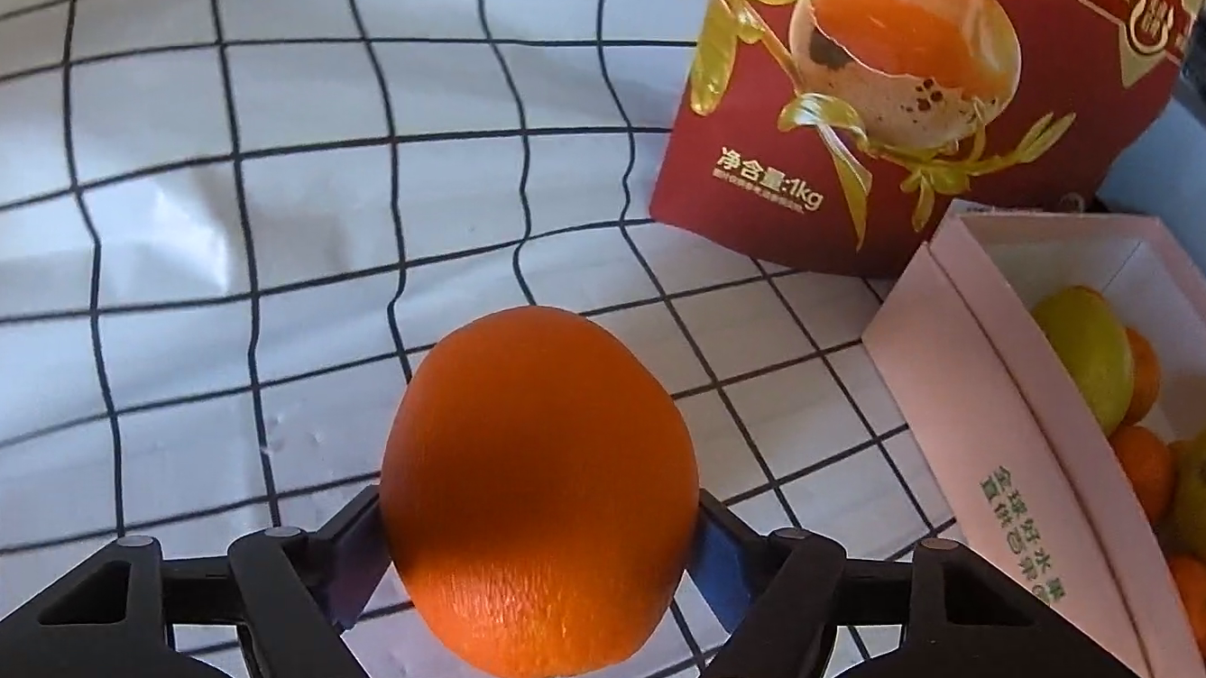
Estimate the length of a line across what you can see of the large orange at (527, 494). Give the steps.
True size ≈ 5.7 cm
Edges: (385, 523), (694, 461)
Apparent size = √((694 − 385)² + (523 − 461)²) = 315 px
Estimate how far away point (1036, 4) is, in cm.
15.5
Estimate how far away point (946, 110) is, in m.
0.19
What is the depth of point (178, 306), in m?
0.17
